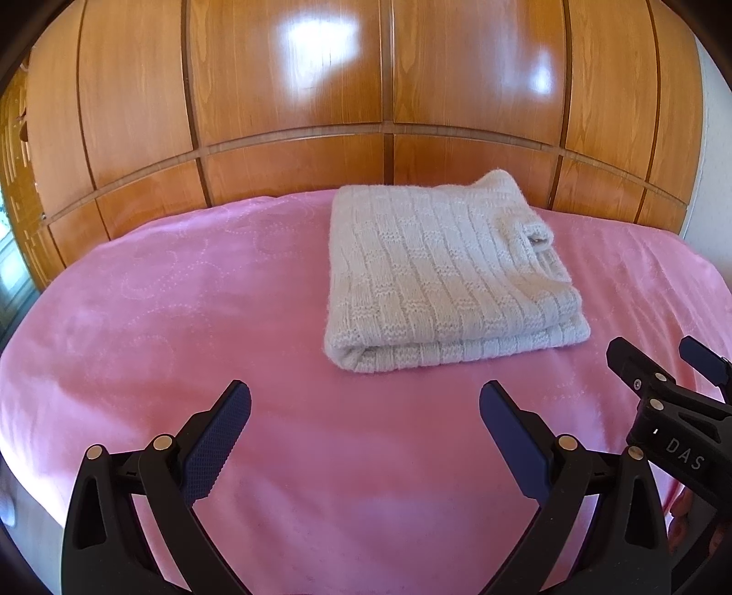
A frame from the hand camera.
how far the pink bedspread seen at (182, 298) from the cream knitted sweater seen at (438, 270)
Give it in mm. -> around 290 millimetres
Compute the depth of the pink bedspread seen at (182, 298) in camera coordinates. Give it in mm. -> around 294 millimetres
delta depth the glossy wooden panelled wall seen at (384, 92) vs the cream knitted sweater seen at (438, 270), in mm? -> around 188 millimetres
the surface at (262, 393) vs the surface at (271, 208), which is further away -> the surface at (271, 208)
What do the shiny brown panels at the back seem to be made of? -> Varnished wood
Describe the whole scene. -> A pink cover is spread over what looks like a bed, and a folded off-white knit with a ribbed pattern rests on it near the back. Behind it are glossy brown panels that reflect the light. The black jaws of a gripper reach in from the bottom, and part of another black device marked DAS is at the right, with a hand partly visible below it.
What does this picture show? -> A folded, cream-coloured knitted item lies on a pink-covered bed in front of glossy wooden panels, with black gripper jaws in the foreground.
